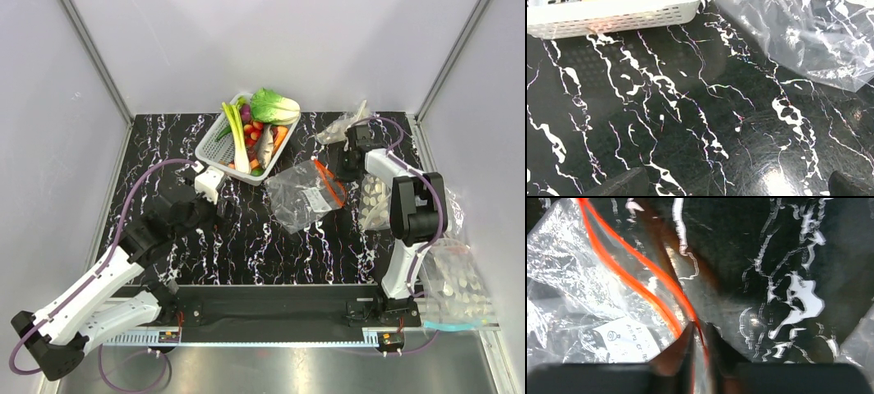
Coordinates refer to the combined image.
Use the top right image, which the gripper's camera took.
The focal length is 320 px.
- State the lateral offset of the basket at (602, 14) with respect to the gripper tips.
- Left by 5.1 inches
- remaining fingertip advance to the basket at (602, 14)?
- Approx. 7.6 inches
